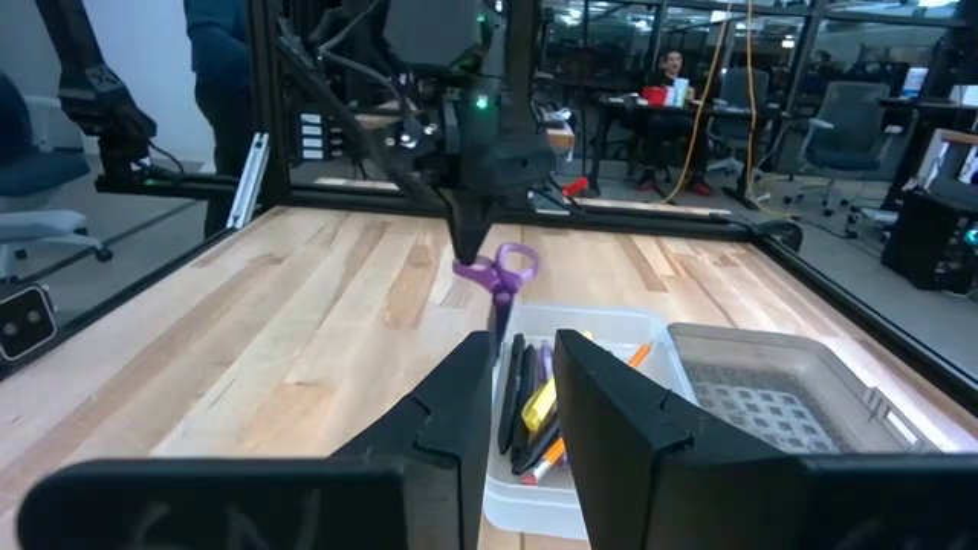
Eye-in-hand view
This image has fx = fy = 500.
Prompt: wrist view, fingers at the box at pixel (x=524, y=509), up or down?
Response: down

Prompt: Given the gripper's current pointing direction, how far ahead of the fingertips is the box at pixel (x=524, y=509)?
Response: 9.9 cm

Prompt: How far from the tips of my gripper is the purple scissors?
Response: 29.8 cm

